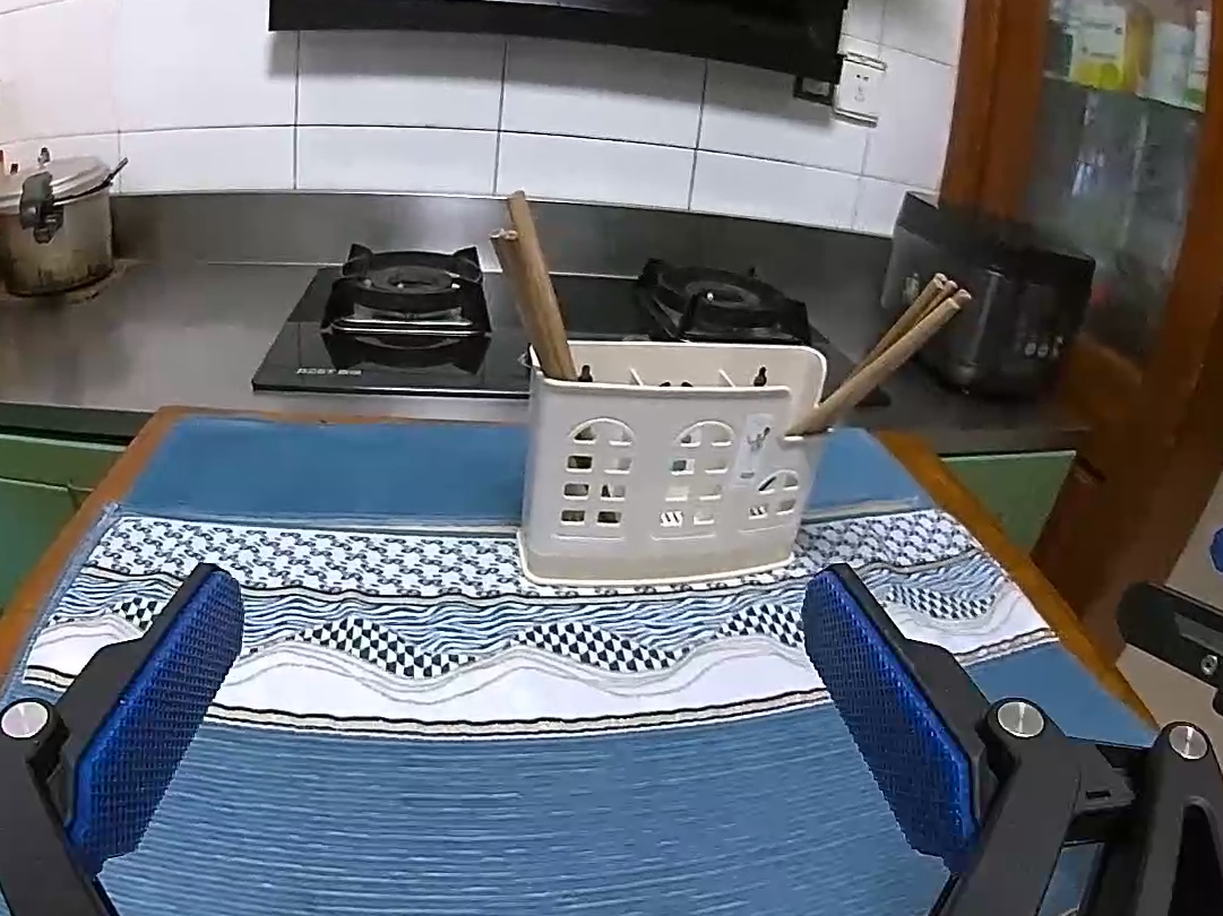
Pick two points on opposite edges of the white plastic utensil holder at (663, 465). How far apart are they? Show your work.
True span ≈ 15.5 cm
Opposite edges: (670, 581), (674, 343)
Span in the image = √((674 − 670)² + (581 − 343)²) = 238 px
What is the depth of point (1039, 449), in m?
0.763
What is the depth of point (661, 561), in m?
0.433
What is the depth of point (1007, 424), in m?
0.756
